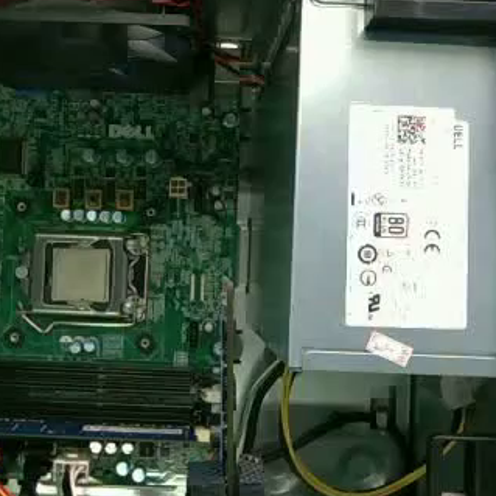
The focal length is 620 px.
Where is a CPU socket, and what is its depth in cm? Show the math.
Position in the image: (84, 274)
Edge pixels: (32, 276), (147, 278)
Size in pixels = √((147 - 32)² + (278 - 276)²) = 115 px
Real size ≈ 6.5 cm
Distance = focal length · real size / size in pixels = 620 · 6.5 / 115 = 35.0 cm
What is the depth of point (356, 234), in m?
0.215
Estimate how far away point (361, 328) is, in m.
0.214
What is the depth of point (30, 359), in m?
0.351
